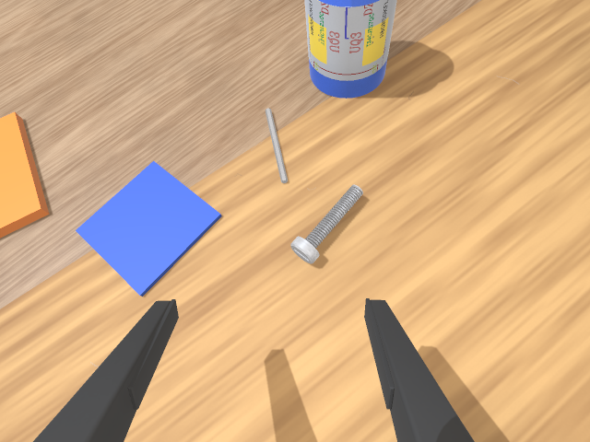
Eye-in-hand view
(1) What's the z-distance of the tile located at <148, 226> from the camera?
Solution: Roughly 21.3 centimetres.
(2) What's the z-distance of the bolt located at <325, 226> from the camera?
Solution: Roughly 19.5 centimetres.
(3) In the actual world, the tile located at <148, 226> is how far from the bolt located at <325, 226>?
Solution: Roughly 10.1 centimetres.
(4) What distance is the surface at <500, 166> from the camera at?
Solution: Roughly 21.3 centimetres.
